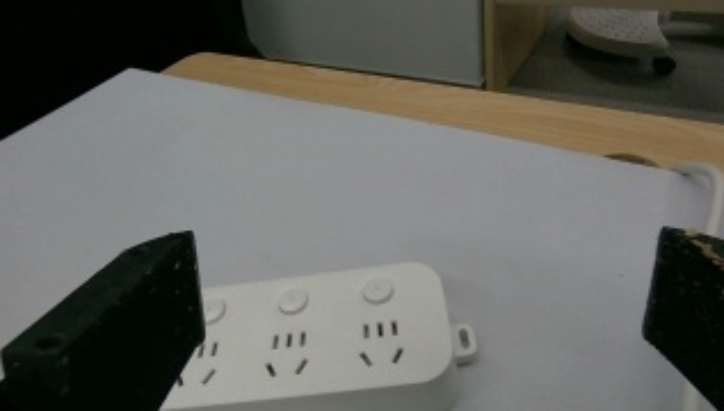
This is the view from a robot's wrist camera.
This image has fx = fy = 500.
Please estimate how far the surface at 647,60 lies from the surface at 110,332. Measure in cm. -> 183.5 cm
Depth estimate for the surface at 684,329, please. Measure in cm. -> 8.5 cm
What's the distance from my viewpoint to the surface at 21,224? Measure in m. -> 0.395 m
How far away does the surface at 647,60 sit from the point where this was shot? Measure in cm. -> 156.1 cm
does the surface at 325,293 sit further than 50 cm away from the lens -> no
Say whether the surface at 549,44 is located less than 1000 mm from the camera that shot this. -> no
